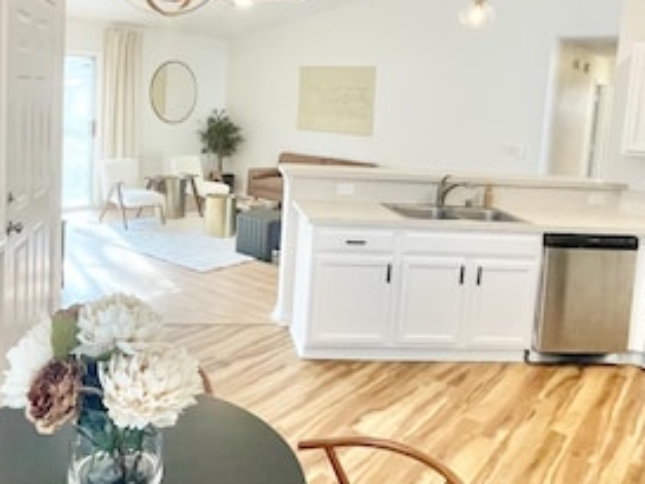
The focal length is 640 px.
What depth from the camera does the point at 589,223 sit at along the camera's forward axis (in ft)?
13.4

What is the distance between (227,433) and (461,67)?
6322 millimetres

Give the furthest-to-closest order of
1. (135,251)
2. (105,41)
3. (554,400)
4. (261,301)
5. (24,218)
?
(105,41)
(135,251)
(261,301)
(554,400)
(24,218)

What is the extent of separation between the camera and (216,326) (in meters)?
4.39

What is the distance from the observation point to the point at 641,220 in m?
4.32

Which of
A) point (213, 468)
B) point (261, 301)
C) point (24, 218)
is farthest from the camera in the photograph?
point (261, 301)

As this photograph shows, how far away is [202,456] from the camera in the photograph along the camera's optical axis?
1.46m

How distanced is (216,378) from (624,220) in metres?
2.72

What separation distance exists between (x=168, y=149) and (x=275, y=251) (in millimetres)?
3344

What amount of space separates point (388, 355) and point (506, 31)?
4.24 meters

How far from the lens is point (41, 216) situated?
10.3 ft

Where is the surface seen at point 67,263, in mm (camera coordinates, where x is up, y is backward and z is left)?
(-168, -5736, 2351)

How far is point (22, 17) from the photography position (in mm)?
2498

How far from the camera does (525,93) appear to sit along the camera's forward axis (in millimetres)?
6729

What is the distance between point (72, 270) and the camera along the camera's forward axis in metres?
5.51

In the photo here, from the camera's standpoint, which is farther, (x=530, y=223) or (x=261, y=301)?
(x=261, y=301)

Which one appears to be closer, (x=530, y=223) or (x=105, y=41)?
(x=530, y=223)

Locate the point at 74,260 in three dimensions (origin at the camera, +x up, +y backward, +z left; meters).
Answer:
(-0.15, -5.82, 2.32)

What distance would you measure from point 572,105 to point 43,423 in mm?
6773

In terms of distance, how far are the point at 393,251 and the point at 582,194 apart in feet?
5.28

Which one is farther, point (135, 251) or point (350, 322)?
point (135, 251)

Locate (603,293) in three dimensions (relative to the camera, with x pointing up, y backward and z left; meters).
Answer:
(-0.26, -4.04, -1.62)

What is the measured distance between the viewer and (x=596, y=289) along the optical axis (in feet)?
13.2
